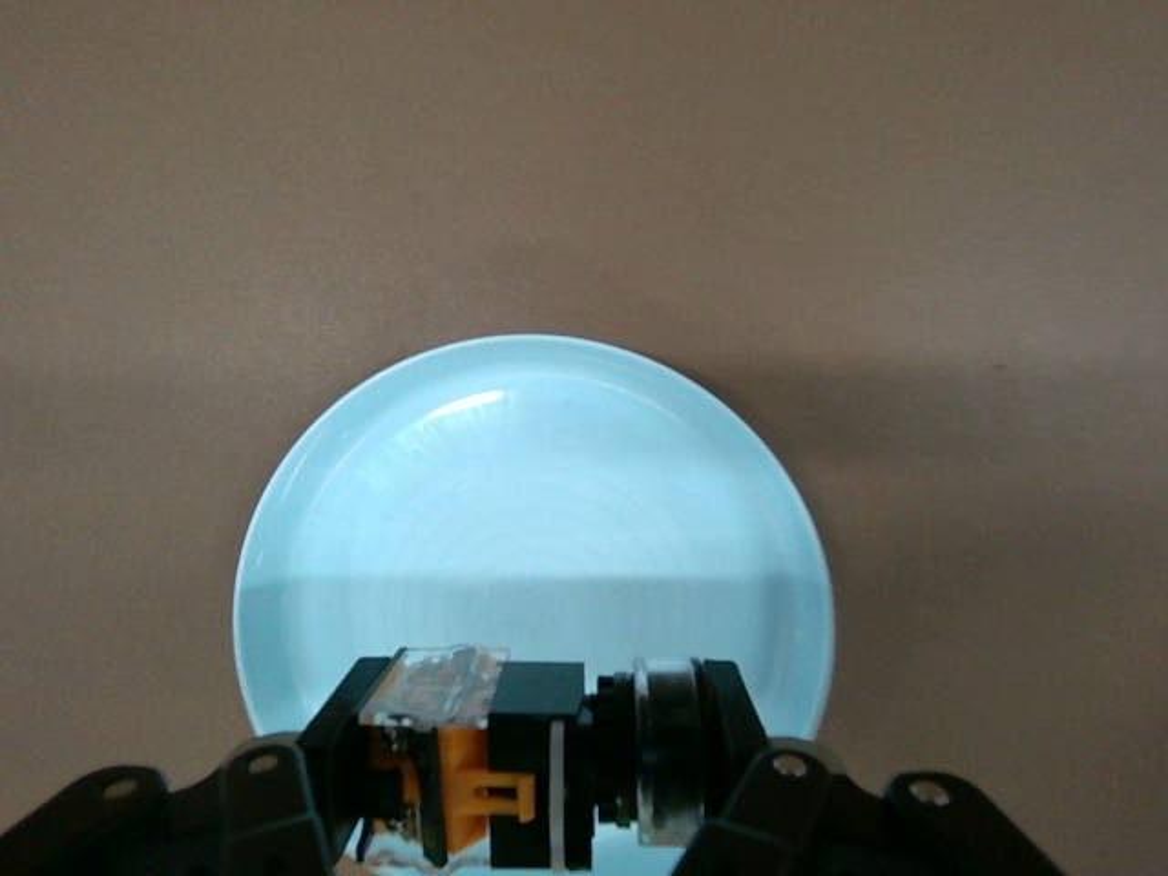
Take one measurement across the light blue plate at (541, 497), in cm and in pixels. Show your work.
Physical span: about 17.4 cm
Edge pixels: (249, 533), (817, 537)
Span in the image = sqrt((817 - 249)^2 + (537 - 533)^2) = 568 px
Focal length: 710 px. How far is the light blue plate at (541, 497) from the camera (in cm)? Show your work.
Depth = focal length * physical span / span in the image = 710 * 17.4 / 568 = 21.7 cm
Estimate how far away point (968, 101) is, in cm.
21.8
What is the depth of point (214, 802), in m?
0.109
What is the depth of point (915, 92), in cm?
21.8
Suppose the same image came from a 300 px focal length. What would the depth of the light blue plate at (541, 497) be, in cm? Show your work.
Depth = focal length * physical span / span in the image = 300 * 17.4 / 568 = 9.2 cm
